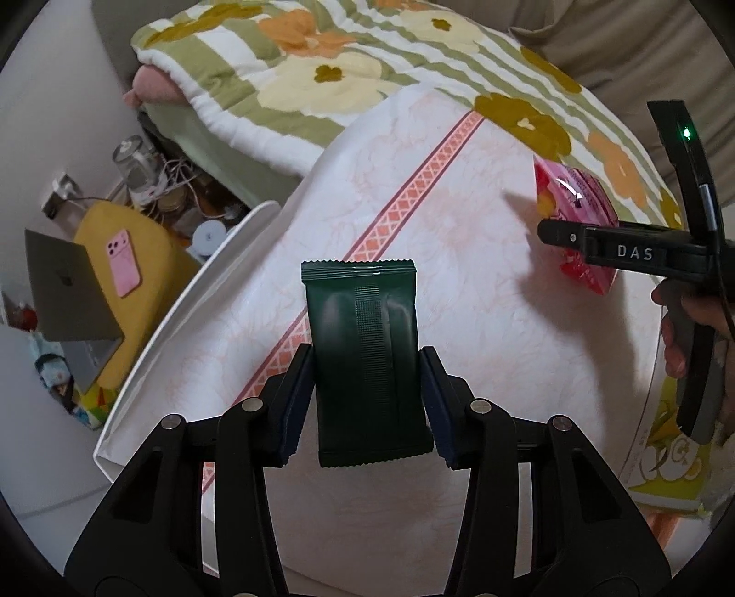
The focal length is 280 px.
Query: How far does the pink-patterned bed sheet at x=459, y=206 lie from the point of view of this shot? Report lengths in inches.
Result: 7.7 in
Query: Camera distance of the spot at x=534, y=438? Report lengths in inches.
Result: 2.5 in
Query: What's the depth to the pink packet at x=573, y=193? Report lengths in inches.
Result: 6.3 in
Query: depth of the dark green snack packet at x=364, y=348
Report lengths in inches.
Result: 4.4 in
Query: How far is the spot at x=556, y=149 from me, looking through this camera? Report lengths in inches.
Result: 20.2 in
Query: the camera and the spot at x=538, y=441 less than 4 in apart?
Result: yes
Query: Ranking the spot at x=569, y=149 and the spot at x=457, y=352 by distance from the camera, which comes out farther?
Result: the spot at x=569, y=149
